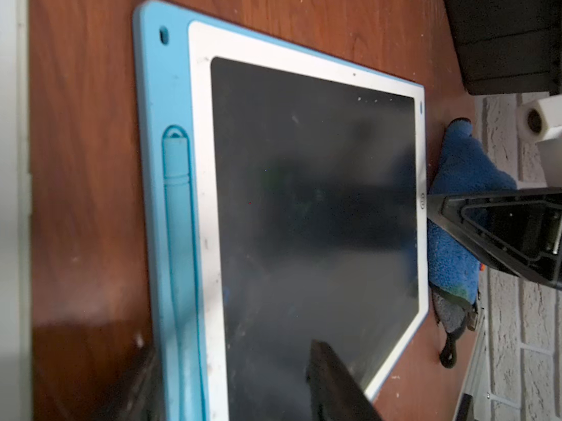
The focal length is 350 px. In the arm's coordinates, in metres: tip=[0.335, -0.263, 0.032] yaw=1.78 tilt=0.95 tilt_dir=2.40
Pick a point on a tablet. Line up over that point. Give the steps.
Tablet: at (284, 164)
Spot straight below the gripper: (209, 342)
Error right in the picture ≈ 0.042 m
Error up in the picture ≈ 0.050 m
Picture right, in the arm's axes = (cos(yaw), sin(yaw)) = (cos(1.78), sin(1.78)) = (-0.208, 0.978)
Picture up, in the arm's axes = (-sin(yaw), cos(yaw)) = (-0.978, -0.208)
Move = error right · picture right + error up · picture up = 0.042 · (-0.208, 0.978) + 0.050 · (-0.978, -0.208) = (-0.058, 0.031) m
Target = tip + move = (0.335, -0.263) + (-0.058, 0.031) = (0.277, -0.232) m
Distance to move = √((-0.058)² + 0.031²) = 0.066 m
Lined up before moving (within 0.02 m)? 0.066 ≥ 0.02, so no
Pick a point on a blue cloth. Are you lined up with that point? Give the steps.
Blue cloth: at (468, 172)
Spot straight below the gripper: (209, 342)
Error right in the picture ≈ 0.307 m
Error up in the picture ≈ 0.045 m
Picture right, in the arm's axes = (cos(yaw), sin(yaw)) = (cos(1.78), sin(1.78)) = (-0.208, 0.978)
Picture up, in the arm's axes = (-sin(yaw), cos(yaw)) = (-0.978, -0.208)
Move = error right · picture right + error up · picture up = 0.307 · (-0.208, 0.978) + 0.045 · (-0.978, -0.208) = (-0.108, 0.291) m
Target = tip + move = (0.335, -0.263) + (-0.108, 0.291) = (0.227, 0.028) m
Distance to move = √((-0.108)² + 0.291²) = 0.310 m
Lined up (within 0.02 m)? 0.310 ≥ 0.02, so no
